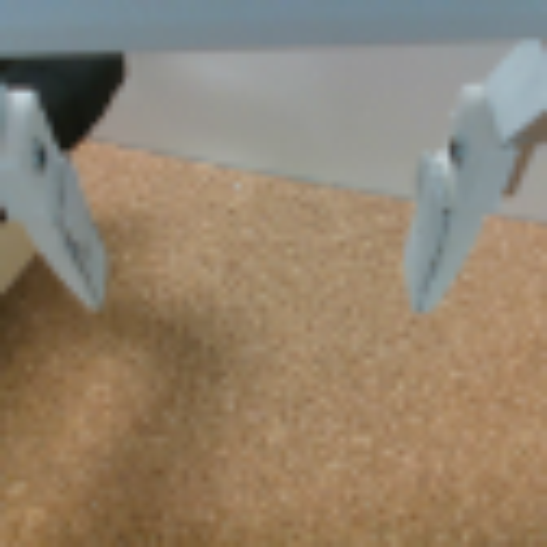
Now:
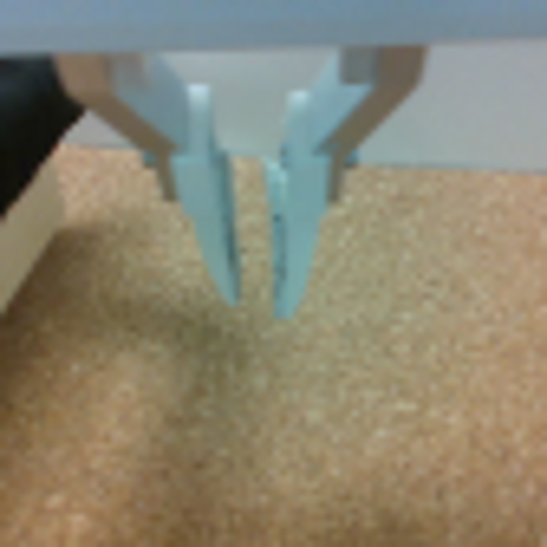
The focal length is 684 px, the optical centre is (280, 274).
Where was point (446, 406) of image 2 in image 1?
[401, 446]
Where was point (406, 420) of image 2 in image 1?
[361, 454]
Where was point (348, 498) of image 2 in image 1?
[291, 524]
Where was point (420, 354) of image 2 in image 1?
[386, 391]
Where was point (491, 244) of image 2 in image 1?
[477, 288]
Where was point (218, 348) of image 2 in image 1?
[194, 360]
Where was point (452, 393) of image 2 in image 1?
[410, 434]
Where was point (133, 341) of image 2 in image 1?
[115, 344]
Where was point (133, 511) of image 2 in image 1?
[87, 509]
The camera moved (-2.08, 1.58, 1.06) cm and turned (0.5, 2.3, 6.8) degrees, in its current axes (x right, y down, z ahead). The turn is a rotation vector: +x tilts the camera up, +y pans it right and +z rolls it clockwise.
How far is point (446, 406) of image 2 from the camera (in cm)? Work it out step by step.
In image 1: (401, 446)
Lens distortion: small
Without the rotation = (401, 446) rotated by (-0.5, -2.3, -6.8) degrees = (393, 437)
Parallax in x = 393 - 446 = -53 px
Pixels from centre = 393 - 280 = 113 px
Depth = (focal length * move right - pixels from centre * move ahead) / parallax = (684 * (-2.08) - 113 * 1.06) / (-53) = (-1422.72 - 119.78) / (-53) = -1542.5 / (-53) = 29.1 cm
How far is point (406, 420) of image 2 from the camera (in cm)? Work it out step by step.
In image 1: (361, 454)
Lens distortion: small
Without the rotation = (361, 454) rotated by (-0.5, -2.3, -6.8) degrees = (355, 450)
Parallax in x = 355 - 406 = -51 px
Pixels from centre = 355 - 280 = 75 px
Depth = (focal length * move right - pixels from centre * move ahead) / parallax = (684 * (-2.08) - 75 * 1.06) / (-51) = (-1422.72 - 79.5) / (-51) = -1502.22 / (-51) = 29.5 cm
